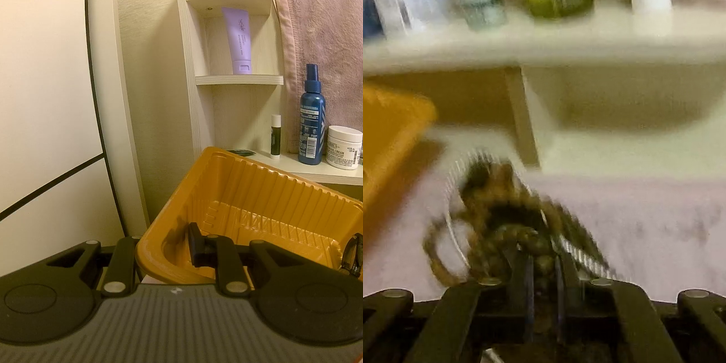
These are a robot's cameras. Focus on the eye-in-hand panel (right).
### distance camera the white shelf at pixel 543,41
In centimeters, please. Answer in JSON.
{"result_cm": 26}

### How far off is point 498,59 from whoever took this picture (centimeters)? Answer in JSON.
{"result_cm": 27}

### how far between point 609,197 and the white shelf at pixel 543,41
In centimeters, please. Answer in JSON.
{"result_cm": 11}

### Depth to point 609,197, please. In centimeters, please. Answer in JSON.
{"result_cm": 28}

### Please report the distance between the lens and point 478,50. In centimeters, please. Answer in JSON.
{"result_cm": 27}

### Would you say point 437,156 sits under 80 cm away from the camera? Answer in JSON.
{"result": true}

